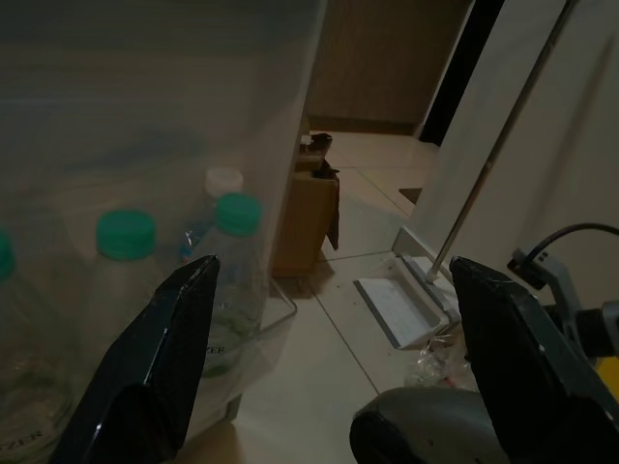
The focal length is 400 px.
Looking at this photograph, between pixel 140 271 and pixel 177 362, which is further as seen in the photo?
pixel 140 271

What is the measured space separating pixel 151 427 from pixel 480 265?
0.084 m

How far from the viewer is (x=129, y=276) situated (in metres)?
0.214

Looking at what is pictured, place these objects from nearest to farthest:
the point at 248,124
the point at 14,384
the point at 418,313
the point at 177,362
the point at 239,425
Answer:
the point at 177,362
the point at 14,384
the point at 248,124
the point at 239,425
the point at 418,313

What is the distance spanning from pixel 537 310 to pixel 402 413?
1.146 feet

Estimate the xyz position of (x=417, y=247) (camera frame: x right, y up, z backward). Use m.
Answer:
(0.286, -0.050, -1.077)

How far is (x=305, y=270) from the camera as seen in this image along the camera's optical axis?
3.173ft

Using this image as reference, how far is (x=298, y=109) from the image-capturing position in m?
0.313

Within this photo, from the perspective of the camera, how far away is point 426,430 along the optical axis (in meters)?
0.362

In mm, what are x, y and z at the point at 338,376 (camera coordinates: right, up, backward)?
(56, -325, -869)

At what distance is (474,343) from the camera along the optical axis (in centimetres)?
9.4

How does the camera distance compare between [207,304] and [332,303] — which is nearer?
[207,304]

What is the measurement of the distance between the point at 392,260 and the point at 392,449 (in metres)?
0.800

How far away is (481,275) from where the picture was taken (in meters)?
0.095

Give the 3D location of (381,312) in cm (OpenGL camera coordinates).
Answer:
(17.9, -21.6, -102.4)

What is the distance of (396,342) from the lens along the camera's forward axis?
964mm

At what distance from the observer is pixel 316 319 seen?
0.976 meters

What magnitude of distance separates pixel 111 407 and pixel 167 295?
0.027m

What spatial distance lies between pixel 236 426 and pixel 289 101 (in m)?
0.637

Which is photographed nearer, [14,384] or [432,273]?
[14,384]

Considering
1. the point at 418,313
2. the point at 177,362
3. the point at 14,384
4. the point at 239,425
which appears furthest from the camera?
the point at 418,313

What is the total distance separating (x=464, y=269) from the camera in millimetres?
102

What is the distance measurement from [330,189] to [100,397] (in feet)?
2.752
